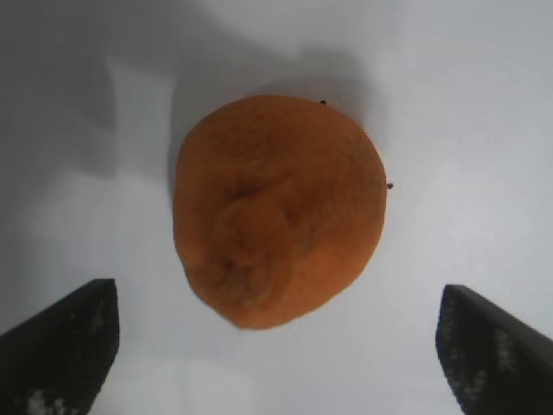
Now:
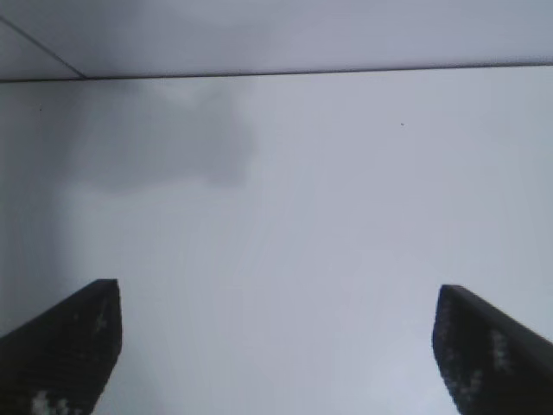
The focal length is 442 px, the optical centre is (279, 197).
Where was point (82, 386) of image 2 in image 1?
on the gripper
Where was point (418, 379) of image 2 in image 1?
out of view
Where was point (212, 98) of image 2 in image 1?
out of view
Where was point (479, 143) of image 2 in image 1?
out of view
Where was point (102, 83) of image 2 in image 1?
out of view
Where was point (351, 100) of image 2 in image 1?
out of view
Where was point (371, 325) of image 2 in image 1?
out of view
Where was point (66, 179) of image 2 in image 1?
out of view
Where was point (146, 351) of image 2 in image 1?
out of view
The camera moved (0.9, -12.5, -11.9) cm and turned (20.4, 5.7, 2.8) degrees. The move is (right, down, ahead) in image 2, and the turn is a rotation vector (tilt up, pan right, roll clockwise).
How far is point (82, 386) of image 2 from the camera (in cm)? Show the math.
In image 1: it moves with the camera, so can't triangulate
Depth by eye ≈ 10.0 cm
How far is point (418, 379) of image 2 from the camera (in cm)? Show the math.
In image 1: out of view, so can't triangulate
Depth by eye ≈ 29.9 cm
